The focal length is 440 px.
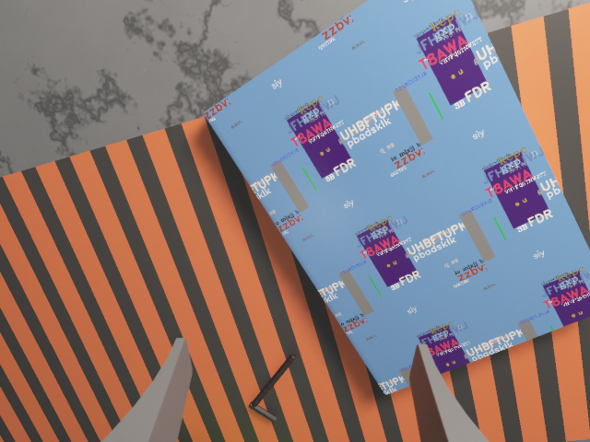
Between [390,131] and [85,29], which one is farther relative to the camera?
[85,29]

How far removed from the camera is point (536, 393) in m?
0.290

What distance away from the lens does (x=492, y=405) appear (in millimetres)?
298

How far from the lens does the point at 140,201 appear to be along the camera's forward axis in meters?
0.286

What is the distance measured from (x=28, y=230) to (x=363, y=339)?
0.239 meters

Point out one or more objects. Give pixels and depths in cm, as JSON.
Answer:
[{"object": "hex key", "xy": [268, 387], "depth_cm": 31.4}, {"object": "book", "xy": [411, 187], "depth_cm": 23.8}]

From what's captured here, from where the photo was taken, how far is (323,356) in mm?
305

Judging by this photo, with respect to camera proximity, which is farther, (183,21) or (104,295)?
(104,295)

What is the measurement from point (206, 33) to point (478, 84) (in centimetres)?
14.8

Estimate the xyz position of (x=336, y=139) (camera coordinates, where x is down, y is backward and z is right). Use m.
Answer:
(-0.044, -0.236, 0.022)

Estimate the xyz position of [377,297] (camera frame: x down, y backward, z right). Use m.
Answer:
(0.046, -0.263, 0.049)

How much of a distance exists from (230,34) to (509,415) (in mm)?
302

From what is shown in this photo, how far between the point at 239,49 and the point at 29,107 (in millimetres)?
141

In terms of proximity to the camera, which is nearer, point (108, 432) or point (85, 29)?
point (85, 29)

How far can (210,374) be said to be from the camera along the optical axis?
324mm

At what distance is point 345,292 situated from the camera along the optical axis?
0.264 meters

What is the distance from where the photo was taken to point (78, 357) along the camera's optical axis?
33.6 cm

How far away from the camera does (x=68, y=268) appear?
311 millimetres
